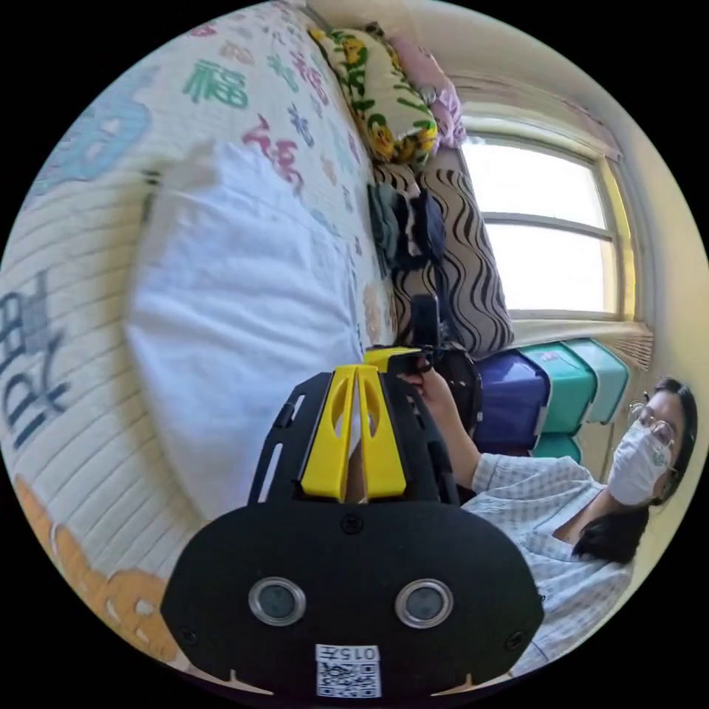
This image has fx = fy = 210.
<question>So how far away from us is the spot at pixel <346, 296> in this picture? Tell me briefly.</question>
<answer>About 38.3 centimetres from the camera.</answer>
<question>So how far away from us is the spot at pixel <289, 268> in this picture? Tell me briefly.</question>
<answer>About 22.3 centimetres from the camera.</answer>
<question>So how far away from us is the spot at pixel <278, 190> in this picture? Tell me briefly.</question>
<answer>About 19.5 centimetres from the camera.</answer>
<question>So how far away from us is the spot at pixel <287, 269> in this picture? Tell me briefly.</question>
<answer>About 22.0 centimetres from the camera.</answer>
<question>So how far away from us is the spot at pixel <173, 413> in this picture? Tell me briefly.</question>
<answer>About 9.9 centimetres from the camera.</answer>
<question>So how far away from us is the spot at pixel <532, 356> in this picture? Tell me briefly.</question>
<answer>About 94.7 centimetres from the camera.</answer>
